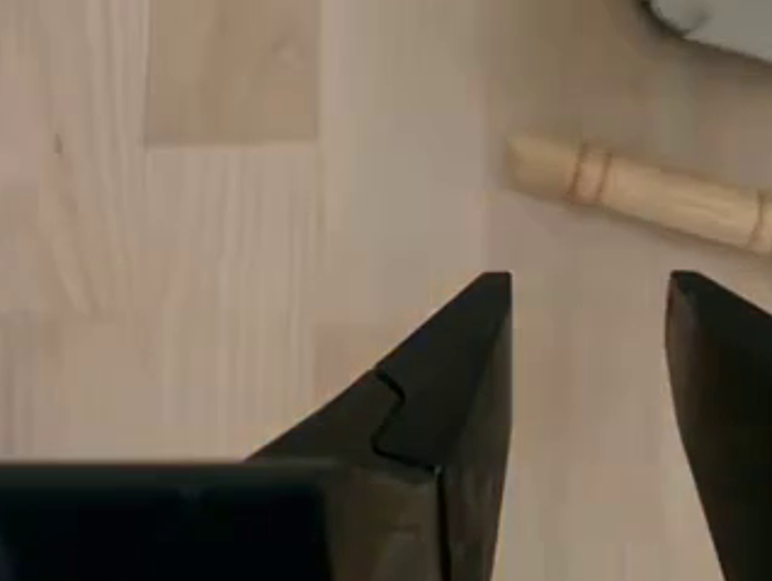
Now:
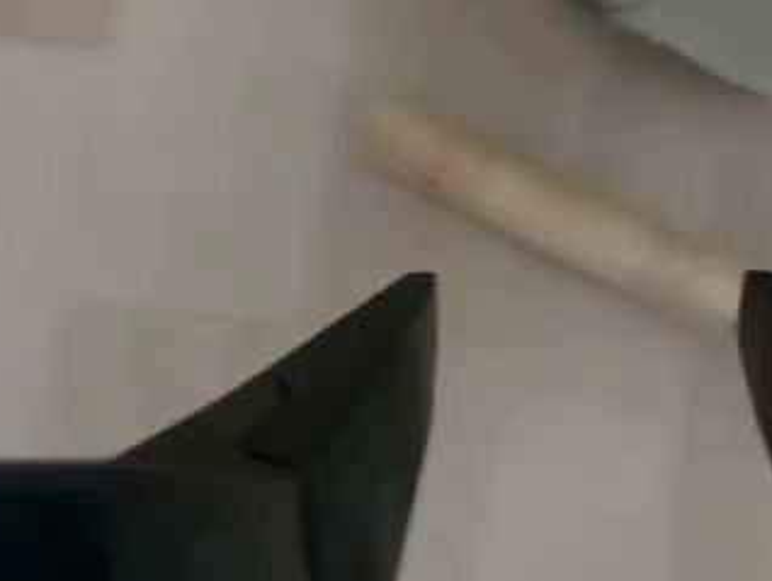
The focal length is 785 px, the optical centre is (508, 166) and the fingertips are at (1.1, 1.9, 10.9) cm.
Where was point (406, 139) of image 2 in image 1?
[543, 161]
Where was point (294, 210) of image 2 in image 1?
[471, 230]
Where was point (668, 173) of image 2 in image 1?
[758, 147]
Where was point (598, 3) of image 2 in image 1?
[672, 29]
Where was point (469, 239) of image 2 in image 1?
[608, 229]
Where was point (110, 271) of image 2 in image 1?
[349, 299]
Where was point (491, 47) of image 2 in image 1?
[597, 78]
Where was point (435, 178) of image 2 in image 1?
[571, 187]
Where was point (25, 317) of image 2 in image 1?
[296, 343]
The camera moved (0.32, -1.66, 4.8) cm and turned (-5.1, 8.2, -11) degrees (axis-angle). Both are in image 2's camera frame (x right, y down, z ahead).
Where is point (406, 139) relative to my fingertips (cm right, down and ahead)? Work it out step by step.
Same point in image 1: (543, 161)
Lens distortion: small
Without the rotation = (543, 161) rotated by (5.1, -8.2, 11) degrees = (438, 87)
Parallax in y = 87 - 139 = -52 px
Pixels from centre = 87 - 166 = -79 px
Depth = (focal length · move down - pixels from centre · move ahead) / parallax = (785 · (-1.66) - (-79) · 4.8) / (-52) = (-1303.1 - (-379.2)) / (-52) = -923.9 / (-52) = 17.8 cm
Right of the camera = (x - centre x) · depth / focal length = (406 - 508) · 17.8 / 785 = -2.3 cm
Down from the camera = (y - centre y) · depth / focal length = (139 - 166) · 17.8 / 785 = -0.6 cm
Offset = (right, down, depth) - fingertips = (-2.3, -0.6, 17.8) - (1.1, 1.9, 10.9) = (-3.4, -2.5, 6.9) cm
Between the fingers? no
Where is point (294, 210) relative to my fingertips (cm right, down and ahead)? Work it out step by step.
Same point in image 1: (471, 230)
Lens distortion: small
Without the rotation = (471, 230) rotated by (5.1, -8.2, 11) degrees = (353, 142)
Parallax in y = 142 - 210 = -68 px
Pixels from centre = 142 - 166 = -24 px
Depth = (focal length · move down - pixels from centre · move ahead) / parallax = (785 · (-1.66) - (-24) · 4.8) / (-68) = (-1303.1 - (-115.2)) / (-68) = -1187.9 / (-68) = 17.5 cm
Right of the camera = (x - centre x) · depth / focal length = (294 - 508) · 17.5 / 785 = -4.8 cm
Down from the camera = (y - centre y) · depth / focal length = (210 - 166) · 17.5 / 785 = 1.0 cm
Offset = (right, down, depth) - fingertips = (-4.8, 1.0, 17.5) - (1.1, 1.9, 10.9) = (-5.9, -0.9, 6.6) cm
Between the fingers? no
